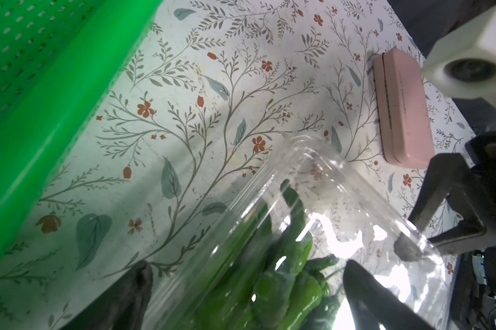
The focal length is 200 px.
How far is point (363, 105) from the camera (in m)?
0.28
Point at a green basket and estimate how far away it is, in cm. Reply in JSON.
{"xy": [53, 37], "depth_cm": 14.7}
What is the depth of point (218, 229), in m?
0.17
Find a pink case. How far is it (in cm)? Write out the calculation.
Location: (401, 99)
Edge pixels: (393, 48), (411, 167)
Size in pixels = √((411 - 393)² + (167 - 48)²) = 120 px
Real size ≈ 16.4 cm
Depth = focal length · real size / size in pixels = 200 · 16.4 / 120 = 27.3 cm
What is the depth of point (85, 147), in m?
0.14
